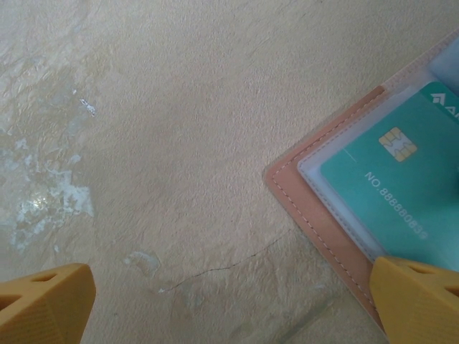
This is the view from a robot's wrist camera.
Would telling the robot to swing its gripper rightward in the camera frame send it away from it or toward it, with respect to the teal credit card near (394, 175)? toward it
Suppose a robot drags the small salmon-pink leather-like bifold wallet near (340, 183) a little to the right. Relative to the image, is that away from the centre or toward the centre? away from the centre
